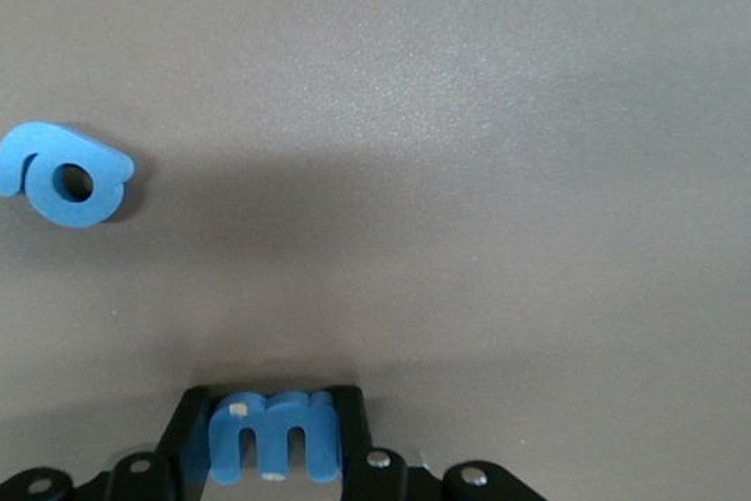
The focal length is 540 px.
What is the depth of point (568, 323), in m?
0.152
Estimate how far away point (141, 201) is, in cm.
14.8
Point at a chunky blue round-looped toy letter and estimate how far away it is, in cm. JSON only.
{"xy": [32, 156], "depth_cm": 14.3}
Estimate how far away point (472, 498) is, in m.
0.101
